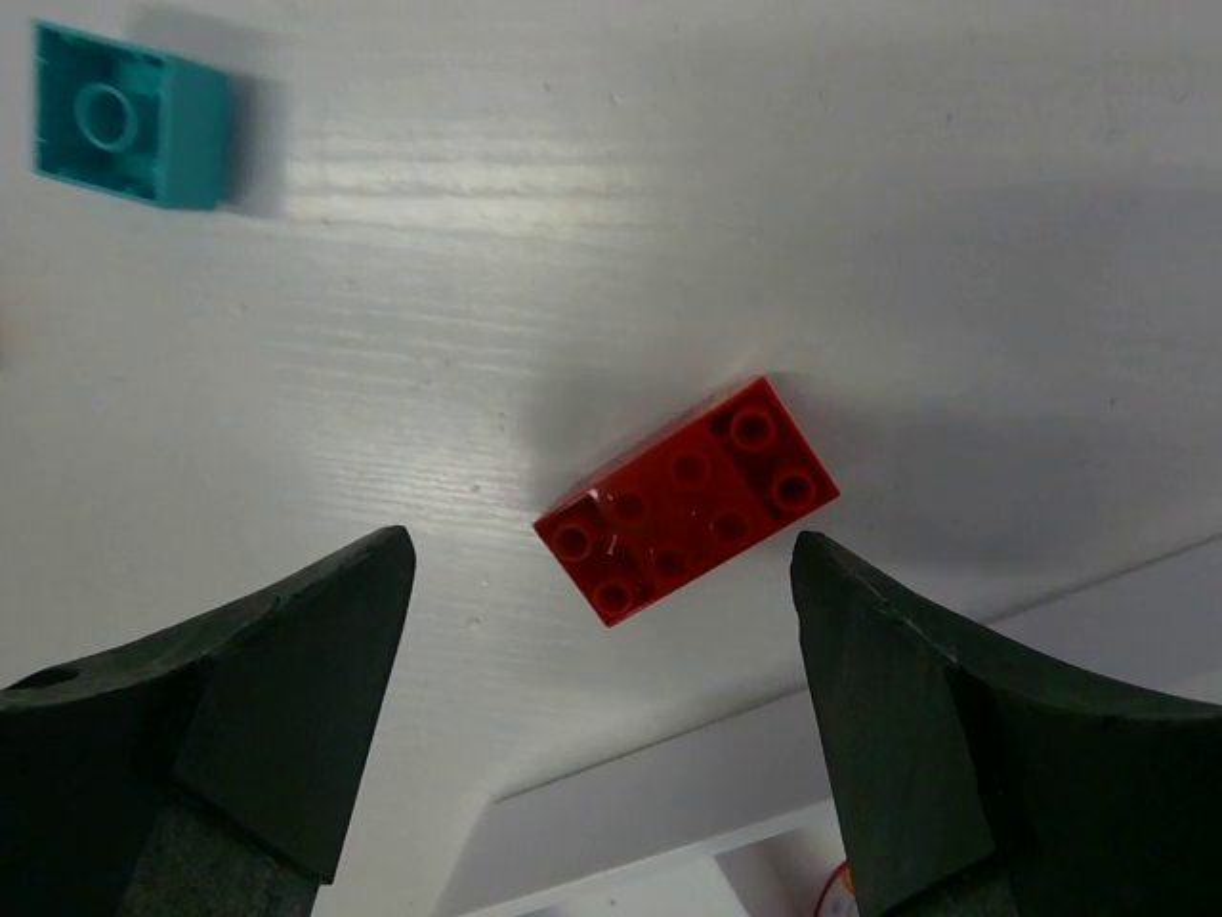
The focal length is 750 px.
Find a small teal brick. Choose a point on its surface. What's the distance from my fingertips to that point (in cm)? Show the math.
Where the fingertips would meet: pixel (599, 548), depth ~ 14.9 cm
Small teal brick: pixel (134, 119), depth ~ 15.2 cm
Ahead = object depth - fingertip depth = 15.2 - 14.9 = 0.3 cm
Right of the fingertips ~ -9.6 cm
Down from the fingertips ~ -8.7 cm
Straight-line distance = sqrt(ahead**2 + right**2 + down**2) = sqrt(0.3**2 + (-9.6)**2 + (-8.7)**2) = 13.0 cm
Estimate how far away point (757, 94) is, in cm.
15.6
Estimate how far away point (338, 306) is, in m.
0.18
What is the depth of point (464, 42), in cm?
16.1
